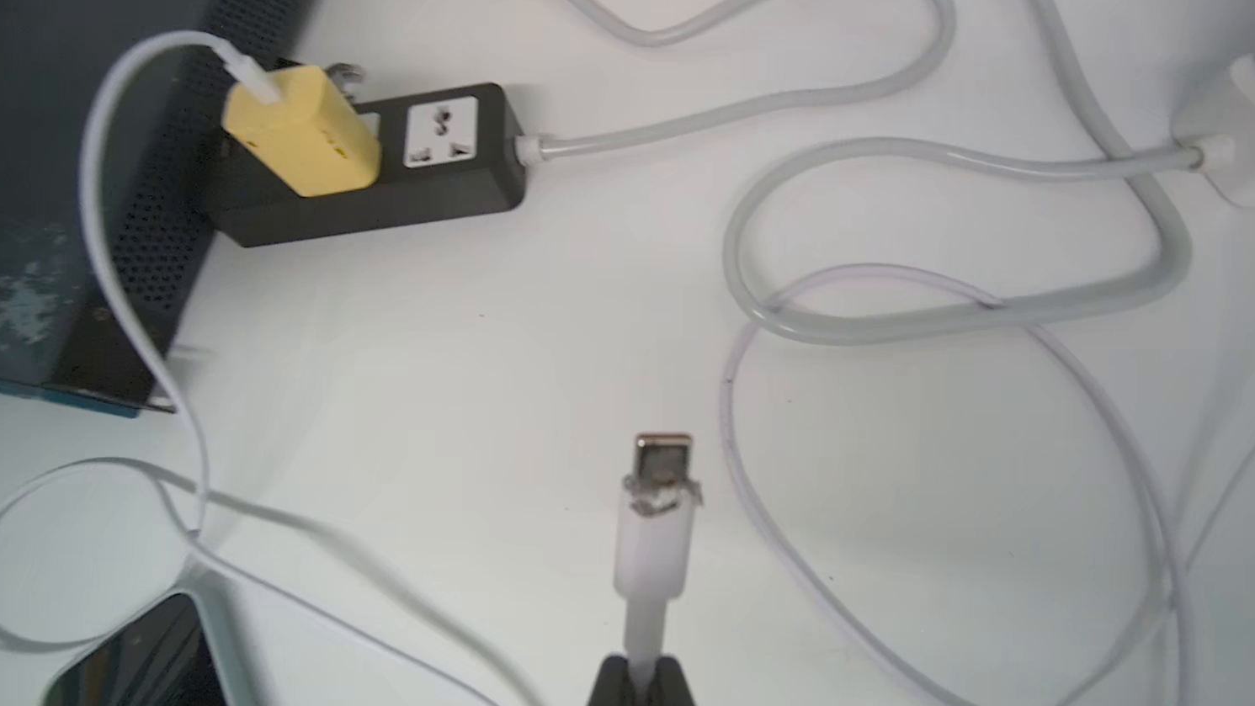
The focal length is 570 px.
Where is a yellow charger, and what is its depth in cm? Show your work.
Position in the image: (311, 140)
Endpoints: (272, 170), (340, 92)
Size in pixels = sqrt((340 - 272)**2 + (170 - 92)**2) = 103 px
Real size ~ 4.4 cm
Distance = focal length * real size / size in pixels = 570 * 4.4 / 103 = 24.3 cm
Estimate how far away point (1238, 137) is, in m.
0.230
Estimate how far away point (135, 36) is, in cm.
28.1
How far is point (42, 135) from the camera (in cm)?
27.1
